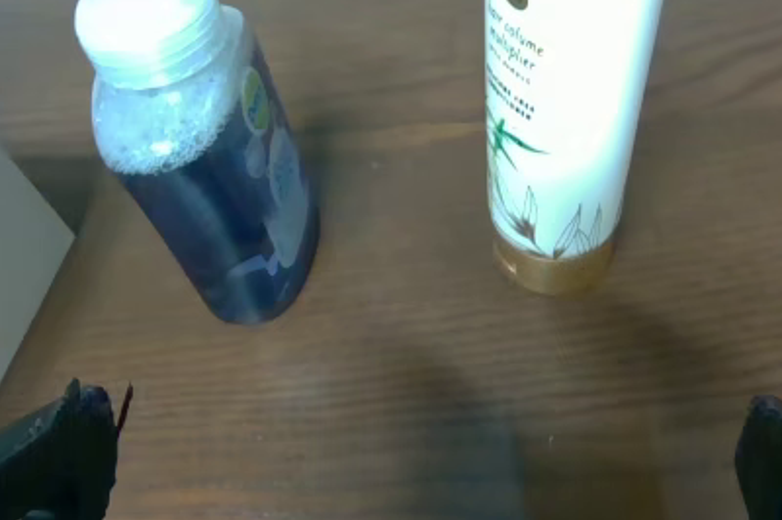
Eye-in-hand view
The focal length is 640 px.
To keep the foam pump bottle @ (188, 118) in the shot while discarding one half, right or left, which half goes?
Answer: right
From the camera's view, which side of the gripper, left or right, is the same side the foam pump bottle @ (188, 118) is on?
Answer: left
